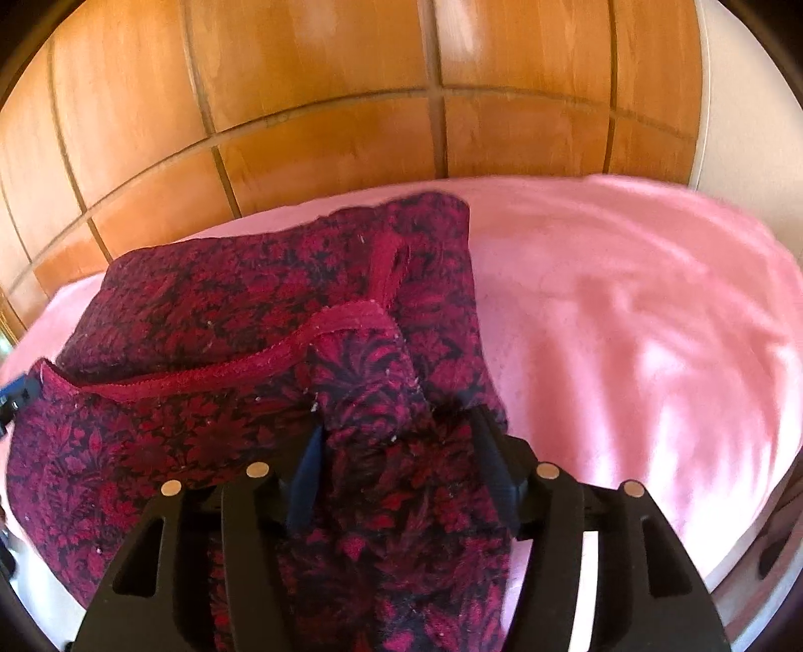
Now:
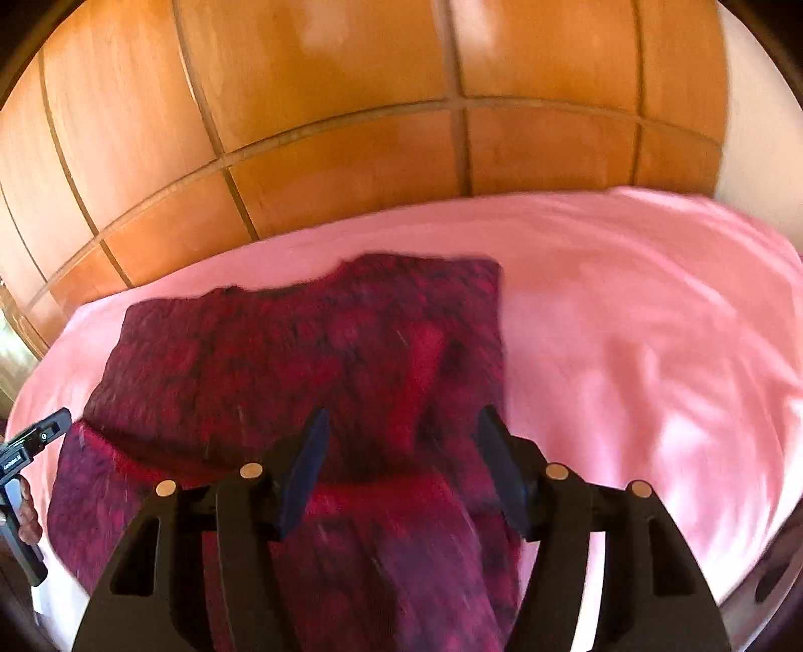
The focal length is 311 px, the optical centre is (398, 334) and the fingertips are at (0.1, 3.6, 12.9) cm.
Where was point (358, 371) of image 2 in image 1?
[325, 278]
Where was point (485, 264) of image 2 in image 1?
[454, 198]
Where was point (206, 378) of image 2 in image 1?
[179, 299]
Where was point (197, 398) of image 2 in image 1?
[169, 316]
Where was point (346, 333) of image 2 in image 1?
[314, 247]
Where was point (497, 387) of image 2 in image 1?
[465, 294]
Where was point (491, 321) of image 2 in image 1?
[459, 238]
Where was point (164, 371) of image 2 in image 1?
[140, 300]
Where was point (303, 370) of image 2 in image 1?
[272, 283]
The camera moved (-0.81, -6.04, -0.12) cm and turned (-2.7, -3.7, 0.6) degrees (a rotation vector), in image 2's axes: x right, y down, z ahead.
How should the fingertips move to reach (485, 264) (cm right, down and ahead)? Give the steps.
In image 1: (454, 198)
Lens distortion: too large to triangulate
Depth by eye ≈ 19.8 cm
Right of the camera ≈ 5.8 cm
Down from the camera ≈ -4.7 cm
From the fingertips = (right, down, depth) - fingertips = (5.8, -4.7, 19.8) - (0.1, 3.6, 12.9) = (5.7, -8.3, 6.9) cm
Between the fingers? no
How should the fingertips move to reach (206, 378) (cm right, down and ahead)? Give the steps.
In image 1: (179, 299)
Lens distortion: too large to triangulate
Depth by eye ≈ 17.8 cm
Right of the camera ≈ -12.9 cm
Down from the camera ≈ 2.9 cm
From the fingertips = (right, down, depth) - fingertips = (-12.9, 2.9, 17.8) - (0.1, 3.6, 12.9) = (-13.0, -0.7, 4.9) cm
Between the fingers? no
